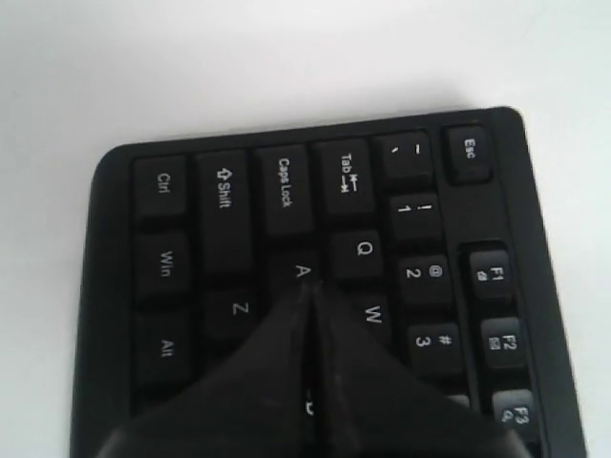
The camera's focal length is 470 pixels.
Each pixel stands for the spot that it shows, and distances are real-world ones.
Please compute the straight-line distance between pixel <393, 203> and pixel <541, 299>. No need to be exact. Don't use digits.
Answer: five centimetres
What's the depth of the key at <304, 271> in this frame? No need to be exact. Don't use digits.
Answer: fourteen centimetres
